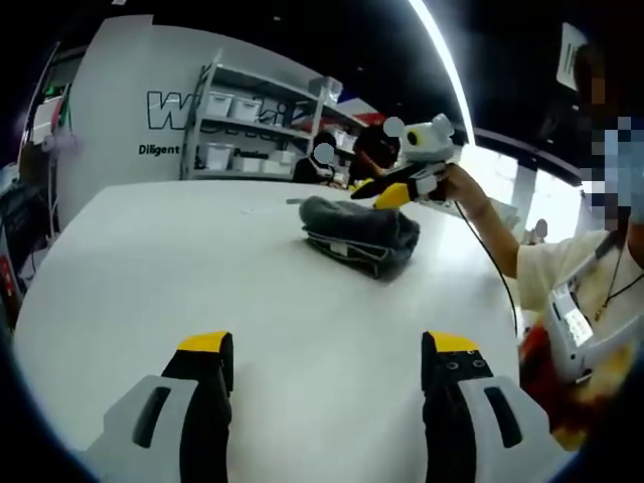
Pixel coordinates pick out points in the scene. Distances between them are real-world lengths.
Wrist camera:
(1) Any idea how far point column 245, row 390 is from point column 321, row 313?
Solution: 107 mm
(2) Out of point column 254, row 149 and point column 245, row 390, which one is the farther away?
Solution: point column 254, row 149
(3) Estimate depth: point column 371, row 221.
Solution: 284 mm
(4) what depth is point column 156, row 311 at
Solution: 134 mm
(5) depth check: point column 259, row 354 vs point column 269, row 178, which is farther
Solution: point column 269, row 178
